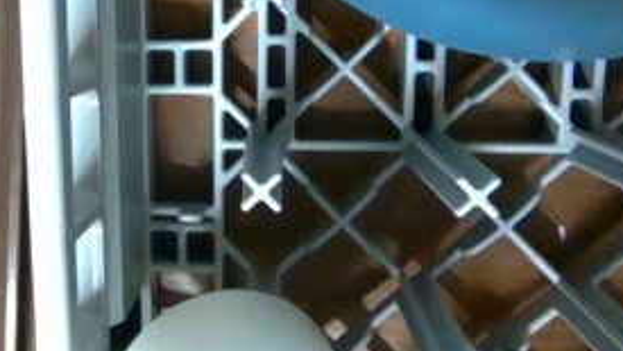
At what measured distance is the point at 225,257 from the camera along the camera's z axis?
0.905 ft

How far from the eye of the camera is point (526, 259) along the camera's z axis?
0.289m

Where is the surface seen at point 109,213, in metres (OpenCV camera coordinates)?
(-0.063, 0.012, 0.224)

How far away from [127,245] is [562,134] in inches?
5.88

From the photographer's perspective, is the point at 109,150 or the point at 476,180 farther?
the point at 109,150

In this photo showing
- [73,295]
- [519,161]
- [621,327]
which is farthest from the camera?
[519,161]

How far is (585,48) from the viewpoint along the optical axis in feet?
0.621

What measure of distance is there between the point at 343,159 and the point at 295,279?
0.166ft

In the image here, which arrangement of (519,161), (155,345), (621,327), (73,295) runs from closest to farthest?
1. (73,295)
2. (155,345)
3. (621,327)
4. (519,161)

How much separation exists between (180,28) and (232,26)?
2.1 cm

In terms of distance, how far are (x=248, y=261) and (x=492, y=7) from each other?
0.137m

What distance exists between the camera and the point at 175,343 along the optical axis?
0.714 ft

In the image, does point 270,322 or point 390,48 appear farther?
point 390,48

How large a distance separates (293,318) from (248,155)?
54 millimetres

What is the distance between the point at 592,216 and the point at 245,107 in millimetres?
128

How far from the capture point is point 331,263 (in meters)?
0.286

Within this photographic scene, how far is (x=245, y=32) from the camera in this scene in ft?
0.855

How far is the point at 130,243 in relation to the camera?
252 millimetres

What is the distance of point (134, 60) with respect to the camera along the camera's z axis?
247 mm

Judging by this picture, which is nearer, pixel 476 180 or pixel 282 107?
pixel 476 180

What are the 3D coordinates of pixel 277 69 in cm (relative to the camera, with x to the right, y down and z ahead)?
(-1.3, -3.8, 26.4)

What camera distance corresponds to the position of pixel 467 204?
0.628ft

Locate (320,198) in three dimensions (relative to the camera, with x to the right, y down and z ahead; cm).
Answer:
(0.2, 0.8, 27.0)
